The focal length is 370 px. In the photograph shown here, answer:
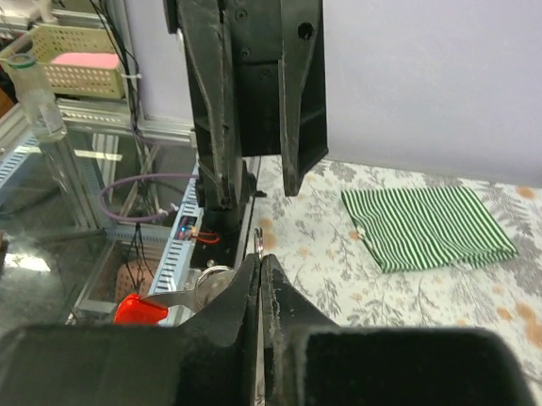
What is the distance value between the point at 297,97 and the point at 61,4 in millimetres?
1340

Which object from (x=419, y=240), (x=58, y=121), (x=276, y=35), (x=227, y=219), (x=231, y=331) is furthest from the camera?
(x=58, y=121)

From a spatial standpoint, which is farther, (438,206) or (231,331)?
(438,206)

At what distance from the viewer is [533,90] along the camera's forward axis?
746mm

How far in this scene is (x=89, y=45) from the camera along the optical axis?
1.038m

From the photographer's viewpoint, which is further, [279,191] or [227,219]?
[279,191]

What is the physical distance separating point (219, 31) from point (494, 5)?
2.235 ft

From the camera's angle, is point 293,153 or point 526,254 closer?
point 293,153

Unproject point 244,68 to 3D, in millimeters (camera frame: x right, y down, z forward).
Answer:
(-14, -73, 201)

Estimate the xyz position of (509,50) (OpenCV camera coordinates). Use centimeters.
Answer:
(44.4, -28.4, 69.8)

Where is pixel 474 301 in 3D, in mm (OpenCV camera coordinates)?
(330, 161, 594)

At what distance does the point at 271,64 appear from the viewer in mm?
200

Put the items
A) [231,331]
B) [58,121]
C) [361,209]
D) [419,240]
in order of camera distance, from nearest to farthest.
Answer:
1. [231,331]
2. [419,240]
3. [361,209]
4. [58,121]

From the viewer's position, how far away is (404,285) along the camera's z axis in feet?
1.977

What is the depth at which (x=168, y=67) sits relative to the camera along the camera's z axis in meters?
0.778

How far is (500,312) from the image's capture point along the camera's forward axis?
23.01 inches

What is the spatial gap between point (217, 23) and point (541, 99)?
82.8 cm

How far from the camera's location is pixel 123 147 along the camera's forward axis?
31.12 inches

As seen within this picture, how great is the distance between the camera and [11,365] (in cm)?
3.1

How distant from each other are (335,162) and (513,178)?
45.0cm

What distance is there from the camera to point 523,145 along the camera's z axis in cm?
83.2

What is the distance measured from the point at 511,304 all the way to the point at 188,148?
2.258 feet

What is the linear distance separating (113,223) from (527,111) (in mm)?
852
